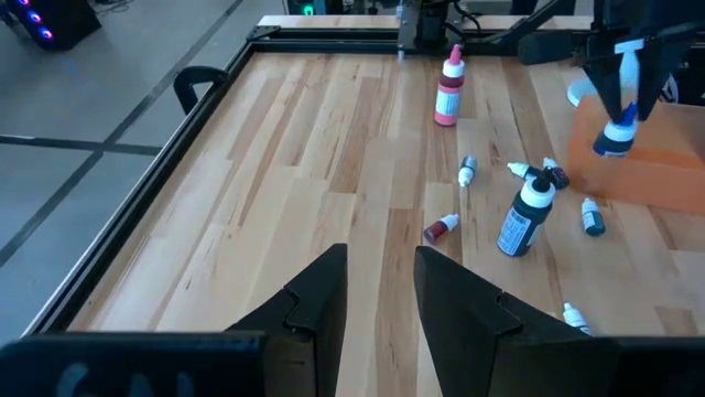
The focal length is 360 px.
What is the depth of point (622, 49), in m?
0.327
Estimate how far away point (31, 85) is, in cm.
235.8
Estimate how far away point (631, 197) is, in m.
0.422
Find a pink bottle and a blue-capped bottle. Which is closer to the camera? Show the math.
Pink bottle: pixel (452, 82), depth ≈ 48.9 cm
Blue-capped bottle: pixel (615, 139), depth ≈ 36.9 cm
Compare the depths: 36.9 < 48.9
Answer: blue-capped bottle
